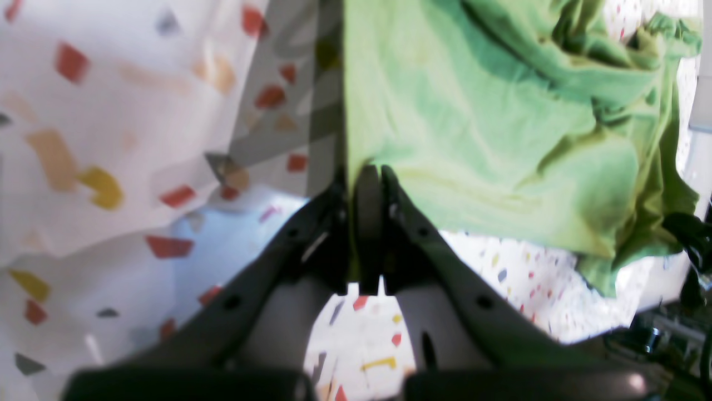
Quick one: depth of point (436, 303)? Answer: 73 mm.
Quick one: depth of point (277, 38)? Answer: 111 mm.
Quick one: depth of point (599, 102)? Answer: 251 mm.
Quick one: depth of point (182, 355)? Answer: 52 mm.
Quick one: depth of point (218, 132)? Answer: 108 mm.
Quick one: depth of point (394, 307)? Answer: 189 mm.
